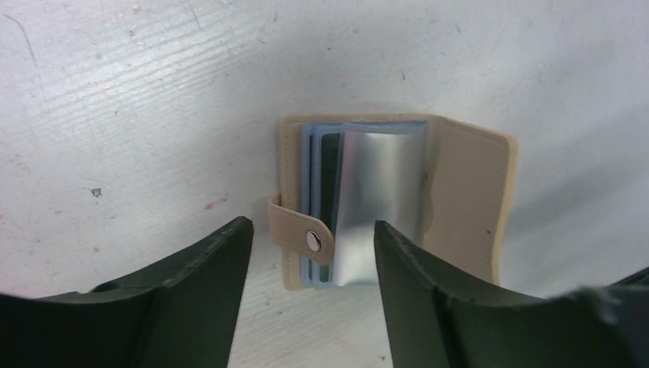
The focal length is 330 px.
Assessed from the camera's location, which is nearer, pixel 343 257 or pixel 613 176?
pixel 343 257

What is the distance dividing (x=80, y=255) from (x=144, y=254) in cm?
3.0

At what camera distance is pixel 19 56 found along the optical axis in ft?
0.45

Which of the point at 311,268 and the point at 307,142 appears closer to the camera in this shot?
the point at 307,142

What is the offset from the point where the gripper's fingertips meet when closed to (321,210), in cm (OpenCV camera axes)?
(0.5, -0.5, 2.4)

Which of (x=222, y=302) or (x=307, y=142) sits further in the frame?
(x=307, y=142)

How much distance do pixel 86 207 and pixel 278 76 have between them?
11.4 cm

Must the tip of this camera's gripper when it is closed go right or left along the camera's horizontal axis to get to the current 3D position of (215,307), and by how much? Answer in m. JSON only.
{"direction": "left", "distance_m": 0.028}

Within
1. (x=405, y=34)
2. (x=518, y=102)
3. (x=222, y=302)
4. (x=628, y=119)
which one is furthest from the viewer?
(x=628, y=119)

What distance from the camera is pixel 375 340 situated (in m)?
0.23

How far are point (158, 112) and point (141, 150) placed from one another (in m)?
0.02

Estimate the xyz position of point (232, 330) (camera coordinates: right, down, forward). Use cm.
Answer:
(-3.3, 5.1, 11.9)

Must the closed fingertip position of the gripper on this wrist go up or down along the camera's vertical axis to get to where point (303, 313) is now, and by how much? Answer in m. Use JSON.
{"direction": "down", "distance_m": 0.064}

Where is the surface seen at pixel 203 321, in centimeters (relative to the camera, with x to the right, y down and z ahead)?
(-3.3, 3.7, 9.0)

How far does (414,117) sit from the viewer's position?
0.611 feet

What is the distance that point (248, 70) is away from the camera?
0.521ft

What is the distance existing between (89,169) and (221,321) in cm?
10.7

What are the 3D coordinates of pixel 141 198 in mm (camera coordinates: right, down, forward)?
(-91, 5, 166)

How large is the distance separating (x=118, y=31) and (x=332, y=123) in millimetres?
103

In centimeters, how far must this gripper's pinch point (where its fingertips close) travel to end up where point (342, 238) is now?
3.2

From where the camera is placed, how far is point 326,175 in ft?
0.55

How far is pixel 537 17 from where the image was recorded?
0.18m

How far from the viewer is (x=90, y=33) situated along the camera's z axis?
14.0 cm

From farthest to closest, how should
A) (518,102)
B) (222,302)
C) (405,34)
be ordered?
1. (518,102)
2. (405,34)
3. (222,302)

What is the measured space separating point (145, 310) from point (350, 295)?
0.554 feet

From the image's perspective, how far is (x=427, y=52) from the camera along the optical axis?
0.18 meters

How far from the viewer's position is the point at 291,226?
0.558ft
